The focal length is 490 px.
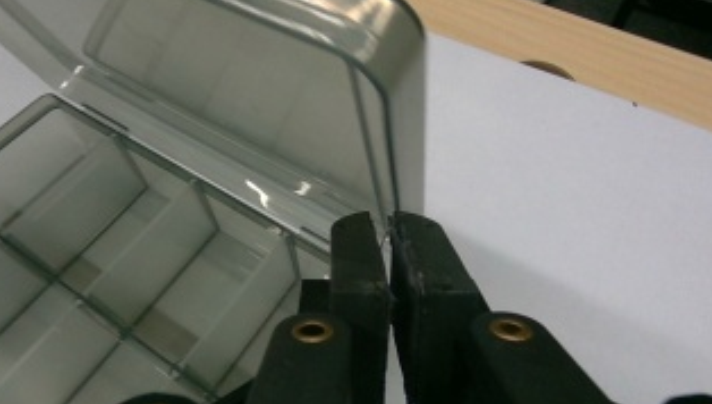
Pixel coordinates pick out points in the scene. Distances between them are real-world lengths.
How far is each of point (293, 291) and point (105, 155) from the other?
10.5cm

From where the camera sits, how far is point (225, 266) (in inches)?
9.01

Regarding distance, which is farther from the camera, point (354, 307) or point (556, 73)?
point (556, 73)

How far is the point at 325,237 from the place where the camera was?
190mm

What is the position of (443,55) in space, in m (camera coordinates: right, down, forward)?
(0.054, -0.090, 0.311)

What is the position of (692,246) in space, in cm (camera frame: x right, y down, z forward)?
(16.0, 2.1, 23.7)

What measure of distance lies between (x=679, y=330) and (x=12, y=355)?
28.9cm

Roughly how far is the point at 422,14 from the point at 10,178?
28.7cm

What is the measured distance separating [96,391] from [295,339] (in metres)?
0.172

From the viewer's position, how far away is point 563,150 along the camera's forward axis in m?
0.268

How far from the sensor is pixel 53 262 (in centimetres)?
21.9

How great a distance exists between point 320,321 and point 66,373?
16.4 centimetres

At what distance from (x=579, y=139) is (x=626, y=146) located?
0.081 ft

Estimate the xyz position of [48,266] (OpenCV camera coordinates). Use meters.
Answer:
(-0.140, 0.029, 0.218)

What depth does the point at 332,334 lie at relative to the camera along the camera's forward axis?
69mm

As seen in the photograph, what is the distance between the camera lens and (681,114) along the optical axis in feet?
1.047

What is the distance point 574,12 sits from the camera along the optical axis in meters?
1.394

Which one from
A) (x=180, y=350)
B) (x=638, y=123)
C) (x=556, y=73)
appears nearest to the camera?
(x=180, y=350)

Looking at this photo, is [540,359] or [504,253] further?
[504,253]

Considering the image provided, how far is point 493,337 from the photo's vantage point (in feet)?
0.225

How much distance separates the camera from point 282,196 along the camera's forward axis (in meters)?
0.197

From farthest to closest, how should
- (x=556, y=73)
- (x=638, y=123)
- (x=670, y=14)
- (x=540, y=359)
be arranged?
1. (x=670, y=14)
2. (x=556, y=73)
3. (x=638, y=123)
4. (x=540, y=359)

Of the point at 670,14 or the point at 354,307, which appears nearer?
the point at 354,307
